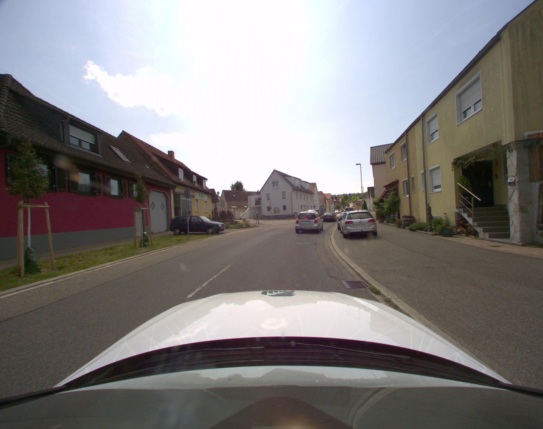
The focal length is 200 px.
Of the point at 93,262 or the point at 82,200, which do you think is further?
the point at 82,200

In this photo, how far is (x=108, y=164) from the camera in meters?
11.7

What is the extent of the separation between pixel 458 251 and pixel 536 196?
2.87 meters

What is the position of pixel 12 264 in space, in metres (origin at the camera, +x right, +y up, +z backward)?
(-8.47, -1.62, -6.55)

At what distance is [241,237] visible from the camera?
1266cm

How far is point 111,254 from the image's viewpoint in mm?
7960

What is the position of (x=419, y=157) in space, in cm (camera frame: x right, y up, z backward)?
(913, 350, -1288)

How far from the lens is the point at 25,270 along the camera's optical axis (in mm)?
5348

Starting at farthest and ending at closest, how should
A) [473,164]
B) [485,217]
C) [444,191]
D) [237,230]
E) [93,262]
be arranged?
1. [237,230]
2. [444,191]
3. [473,164]
4. [485,217]
5. [93,262]

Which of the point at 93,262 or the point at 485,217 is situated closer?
the point at 93,262

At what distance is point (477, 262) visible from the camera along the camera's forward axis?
4954 mm

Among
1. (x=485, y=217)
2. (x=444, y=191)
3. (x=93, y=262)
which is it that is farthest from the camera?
(x=444, y=191)

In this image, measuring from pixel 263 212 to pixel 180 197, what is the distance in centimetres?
2496

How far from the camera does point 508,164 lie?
6.61 metres

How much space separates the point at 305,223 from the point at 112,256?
1072 centimetres

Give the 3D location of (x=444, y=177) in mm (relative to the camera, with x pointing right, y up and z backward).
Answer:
(8502, 1774, -10213)

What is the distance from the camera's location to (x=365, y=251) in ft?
24.4

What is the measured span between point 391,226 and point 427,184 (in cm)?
466

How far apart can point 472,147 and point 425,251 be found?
5248mm

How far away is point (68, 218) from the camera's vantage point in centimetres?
994

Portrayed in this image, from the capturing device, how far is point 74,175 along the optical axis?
10.3 m

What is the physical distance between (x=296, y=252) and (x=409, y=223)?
9.39m
